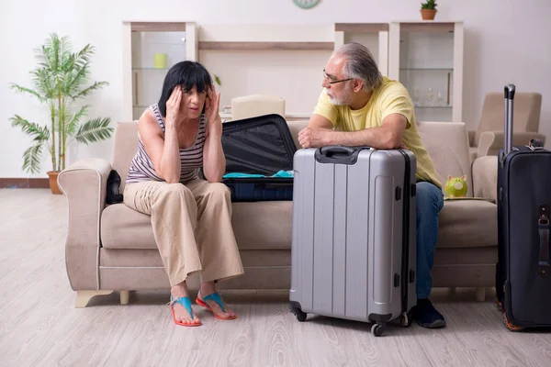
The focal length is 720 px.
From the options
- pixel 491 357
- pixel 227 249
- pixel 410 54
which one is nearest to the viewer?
pixel 491 357

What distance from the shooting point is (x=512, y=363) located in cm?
213

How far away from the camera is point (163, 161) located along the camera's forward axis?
8.68 ft

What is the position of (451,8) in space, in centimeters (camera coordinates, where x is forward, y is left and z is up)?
(658, -160, 159)

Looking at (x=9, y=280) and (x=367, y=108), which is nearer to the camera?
(x=367, y=108)

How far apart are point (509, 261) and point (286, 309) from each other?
84 centimetres

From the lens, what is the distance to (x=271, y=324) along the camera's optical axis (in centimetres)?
256

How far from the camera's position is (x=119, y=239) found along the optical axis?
269 centimetres

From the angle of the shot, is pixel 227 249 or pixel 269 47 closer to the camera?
pixel 227 249

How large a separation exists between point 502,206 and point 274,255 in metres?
0.86

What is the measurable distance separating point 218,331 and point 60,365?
0.56 m

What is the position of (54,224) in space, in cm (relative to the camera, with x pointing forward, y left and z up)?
(480, 146, -27)

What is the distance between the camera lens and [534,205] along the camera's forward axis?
94.2 inches

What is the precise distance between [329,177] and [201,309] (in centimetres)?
74

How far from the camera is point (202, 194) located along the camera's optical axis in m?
2.65

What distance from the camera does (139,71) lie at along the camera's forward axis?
20.6 ft

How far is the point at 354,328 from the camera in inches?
98.7

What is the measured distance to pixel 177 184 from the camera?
257 centimetres

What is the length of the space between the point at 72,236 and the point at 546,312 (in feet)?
5.61

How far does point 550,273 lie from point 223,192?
3.78ft

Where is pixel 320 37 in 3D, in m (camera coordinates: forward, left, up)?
(6.42, -0.39, 1.30)

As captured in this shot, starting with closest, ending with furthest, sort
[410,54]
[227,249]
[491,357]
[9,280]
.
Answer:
[491,357], [227,249], [9,280], [410,54]
